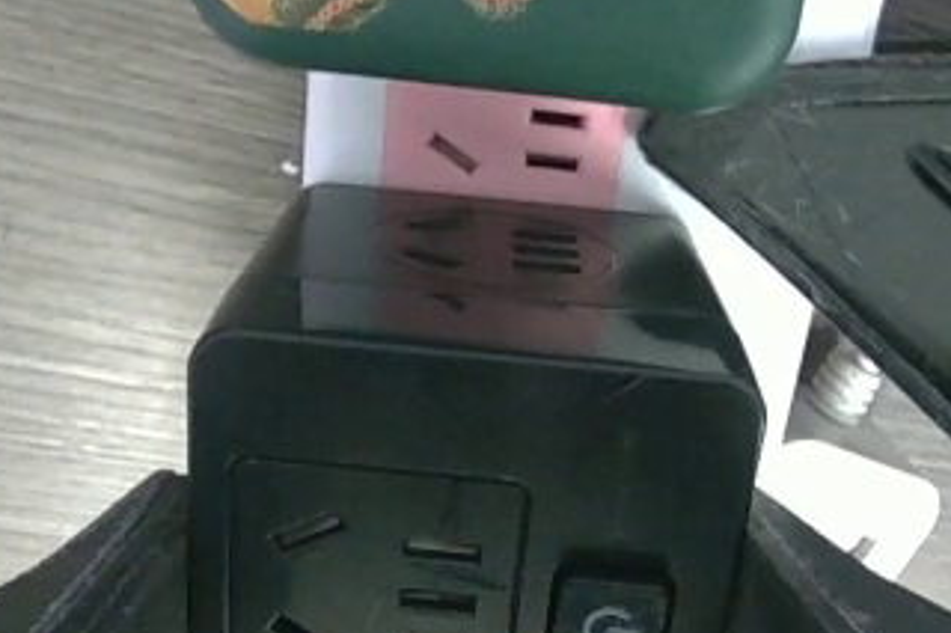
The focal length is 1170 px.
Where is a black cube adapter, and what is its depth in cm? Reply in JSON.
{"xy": [476, 417], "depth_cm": 11.5}
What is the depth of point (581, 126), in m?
0.164
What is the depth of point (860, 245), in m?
0.160
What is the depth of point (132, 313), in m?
0.215
